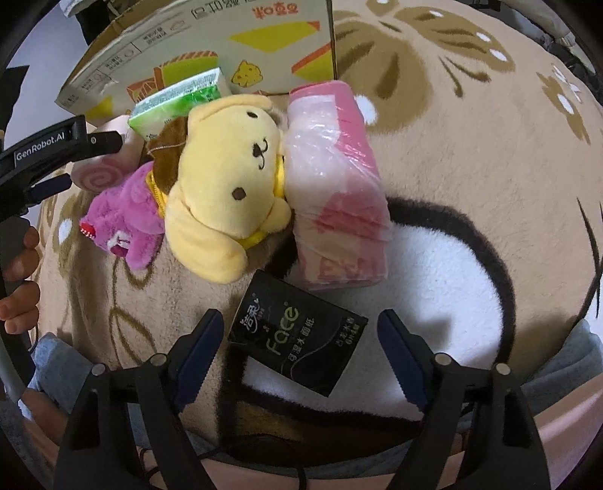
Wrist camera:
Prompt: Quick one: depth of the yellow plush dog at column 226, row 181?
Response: 99 mm.

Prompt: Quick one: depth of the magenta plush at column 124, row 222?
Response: 124 mm.

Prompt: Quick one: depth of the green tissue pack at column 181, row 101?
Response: 111 mm.

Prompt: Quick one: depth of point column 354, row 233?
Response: 112 mm.

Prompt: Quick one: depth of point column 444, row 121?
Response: 129 mm.

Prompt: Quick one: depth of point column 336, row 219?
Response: 113 mm.

